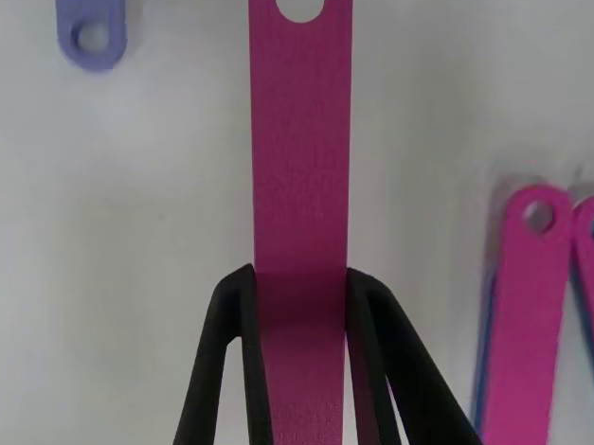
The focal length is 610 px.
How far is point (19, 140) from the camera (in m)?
0.180
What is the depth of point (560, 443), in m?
0.198
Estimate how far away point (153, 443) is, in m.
0.196
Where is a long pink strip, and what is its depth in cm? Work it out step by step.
Position in the image: (535, 246)
Endpoints: (487, 348), (556, 357)
Span in the image = √((556 − 487)² + (357 − 348)²) = 70 px
Physical span ≈ 2.1 cm
Distance = focal length × physical span ÷ span in the image = 610 × 2.1 ÷ 70 = 18.3 cm
